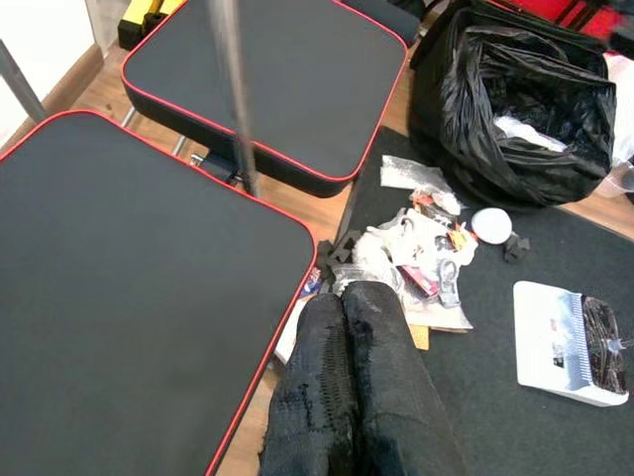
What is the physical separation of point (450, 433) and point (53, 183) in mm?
381

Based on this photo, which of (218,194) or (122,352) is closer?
(122,352)

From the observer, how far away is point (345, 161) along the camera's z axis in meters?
0.45

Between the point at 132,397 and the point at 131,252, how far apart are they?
11.5 centimetres

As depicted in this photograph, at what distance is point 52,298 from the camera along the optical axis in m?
0.30

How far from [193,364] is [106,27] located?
1002 millimetres

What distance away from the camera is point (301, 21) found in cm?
53.3

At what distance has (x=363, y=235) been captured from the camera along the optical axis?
2.966ft

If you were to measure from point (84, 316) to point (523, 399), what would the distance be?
906 millimetres

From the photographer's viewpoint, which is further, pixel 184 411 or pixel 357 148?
pixel 357 148

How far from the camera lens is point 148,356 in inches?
11.70

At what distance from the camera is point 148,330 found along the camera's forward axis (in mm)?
305

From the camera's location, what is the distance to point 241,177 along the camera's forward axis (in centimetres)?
46.2

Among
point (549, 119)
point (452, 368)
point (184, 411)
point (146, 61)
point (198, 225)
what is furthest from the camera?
point (549, 119)

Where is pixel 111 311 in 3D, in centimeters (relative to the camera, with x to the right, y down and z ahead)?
(-16.3, 5.9, 30.5)

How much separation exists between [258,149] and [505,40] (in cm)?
90.5

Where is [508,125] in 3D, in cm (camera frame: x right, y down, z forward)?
(49.8, -29.7, 107.0)

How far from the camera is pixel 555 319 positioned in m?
0.99

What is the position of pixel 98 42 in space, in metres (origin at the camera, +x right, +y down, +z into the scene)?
(-0.540, -0.465, 0.951)

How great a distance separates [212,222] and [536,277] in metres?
0.97

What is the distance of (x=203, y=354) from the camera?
308 mm

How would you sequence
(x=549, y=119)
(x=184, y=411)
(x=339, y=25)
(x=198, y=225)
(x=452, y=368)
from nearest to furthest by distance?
1. (x=184, y=411)
2. (x=198, y=225)
3. (x=339, y=25)
4. (x=452, y=368)
5. (x=549, y=119)

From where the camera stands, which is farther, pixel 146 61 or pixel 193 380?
pixel 146 61
